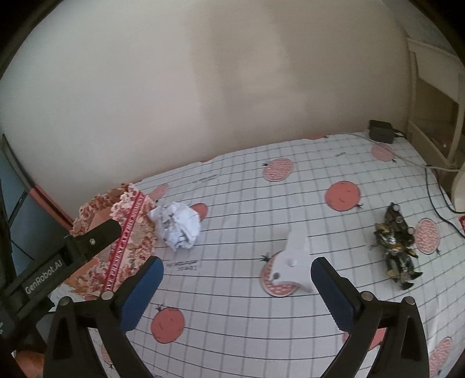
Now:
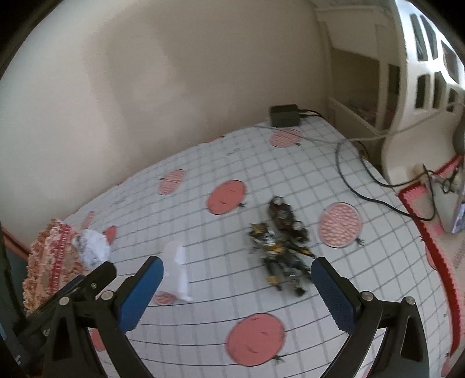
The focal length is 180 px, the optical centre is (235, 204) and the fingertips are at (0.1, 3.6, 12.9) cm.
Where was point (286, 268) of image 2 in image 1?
[403, 264]
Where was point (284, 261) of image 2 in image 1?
[402, 258]
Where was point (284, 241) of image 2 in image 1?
[400, 241]
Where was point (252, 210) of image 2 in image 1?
[368, 212]
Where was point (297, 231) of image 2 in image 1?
[410, 235]
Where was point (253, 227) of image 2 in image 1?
[381, 226]
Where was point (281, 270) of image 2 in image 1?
[397, 266]
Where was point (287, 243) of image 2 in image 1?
[401, 243]
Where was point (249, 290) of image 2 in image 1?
[369, 282]
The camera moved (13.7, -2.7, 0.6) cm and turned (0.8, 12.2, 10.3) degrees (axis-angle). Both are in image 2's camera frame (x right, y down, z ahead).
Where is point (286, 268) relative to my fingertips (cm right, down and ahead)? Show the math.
Same point in image 1: (403, 264)
Lens distortion: too large to triangulate
Depth by eye ≈ 18.1 cm
Right of the camera ≈ 5.6 cm
Down from the camera ≈ 7.0 cm
Offset = (right, down, depth) − fingertips = (5.6, 7.0, 18.1) − (0.1, 3.6, 12.9) = (5.5, 3.4, 5.2) cm
Between the fingers? no
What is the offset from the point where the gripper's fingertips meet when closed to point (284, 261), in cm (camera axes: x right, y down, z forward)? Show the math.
Same point in image 1: (402, 258)
Lens distortion: too large to triangulate
Depth by eye ≈ 18.4 cm
Right of the camera ≈ 5.4 cm
Down from the camera ≈ 6.3 cm
Offset = (right, down, depth) − fingertips = (5.4, 6.3, 18.4) − (0.1, 3.6, 12.9) = (5.3, 2.7, 5.5) cm
Between the fingers? no
